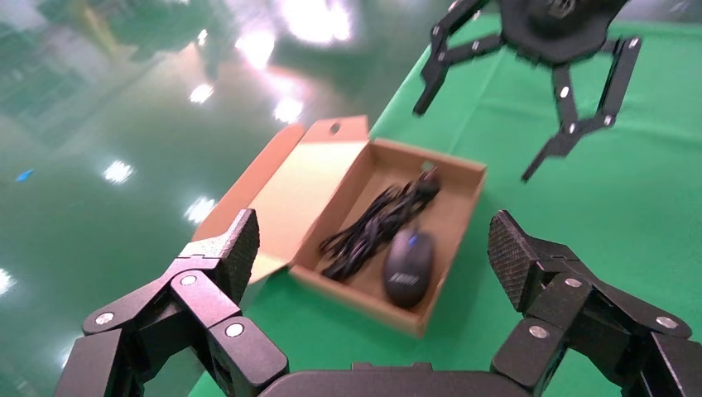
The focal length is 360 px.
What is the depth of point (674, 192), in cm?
46.7
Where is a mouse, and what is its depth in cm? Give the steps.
Pixel: (408, 266)
Edge pixels: (385, 261), (430, 275)
Size in pixels = √((430 - 385)² + (275 - 261)²) = 47 px
True size ≈ 5.5 cm
Distance from the camera = focal length × true size / size in pixels = 360 × 5.5 / 47 = 42.1 cm
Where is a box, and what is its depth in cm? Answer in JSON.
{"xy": [310, 184], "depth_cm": 56.0}
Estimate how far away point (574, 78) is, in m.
0.62
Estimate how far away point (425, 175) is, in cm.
52.3
